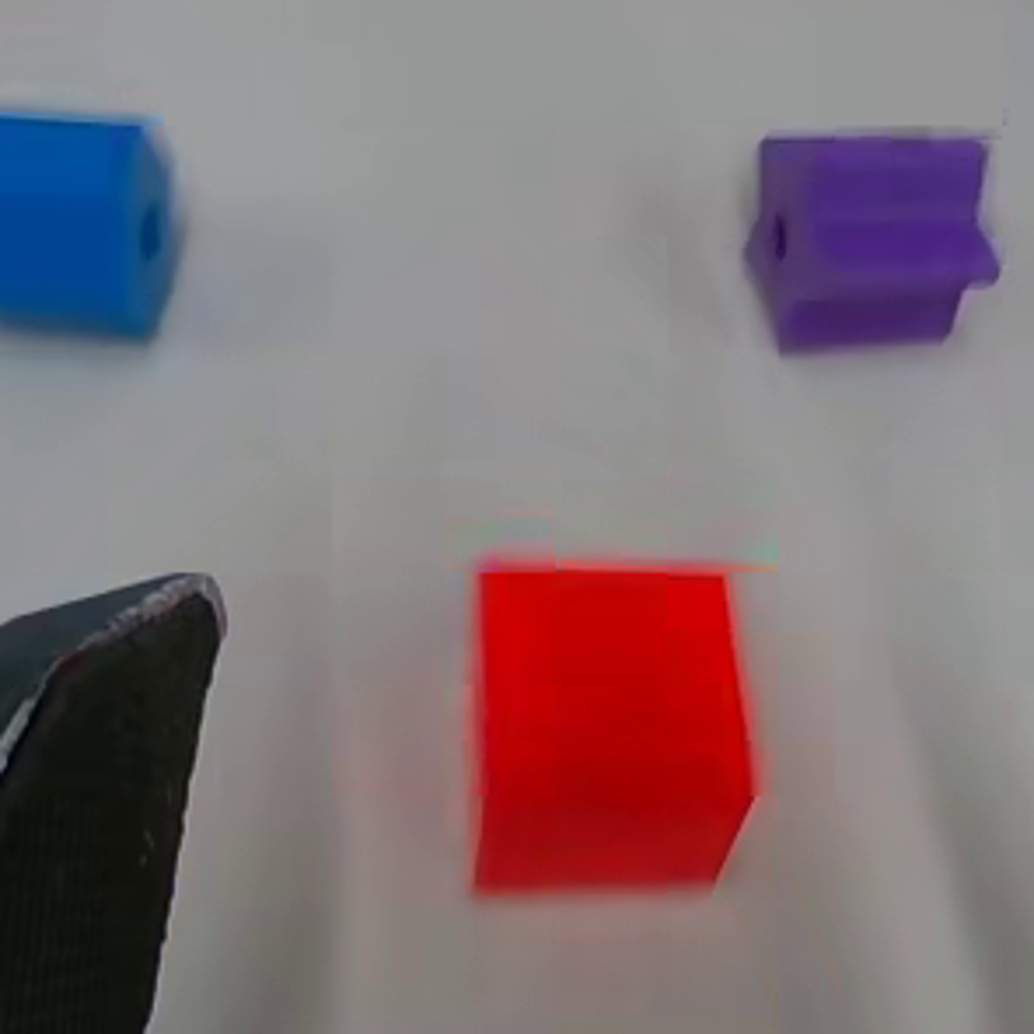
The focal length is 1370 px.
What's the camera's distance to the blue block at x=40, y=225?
19.7 centimetres.
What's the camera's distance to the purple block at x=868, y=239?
21.1 centimetres.
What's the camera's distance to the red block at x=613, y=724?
15.2 centimetres.
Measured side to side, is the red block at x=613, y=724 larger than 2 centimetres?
Yes.
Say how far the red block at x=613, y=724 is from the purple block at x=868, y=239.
9.8 centimetres.
